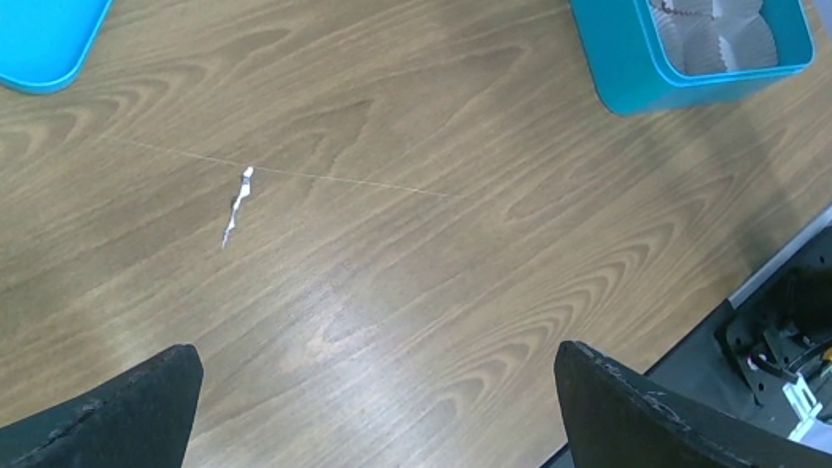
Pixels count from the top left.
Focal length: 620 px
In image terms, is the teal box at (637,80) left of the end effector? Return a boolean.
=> False
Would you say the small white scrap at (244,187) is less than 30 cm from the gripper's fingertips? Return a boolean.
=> True
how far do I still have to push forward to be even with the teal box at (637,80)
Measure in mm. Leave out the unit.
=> 306
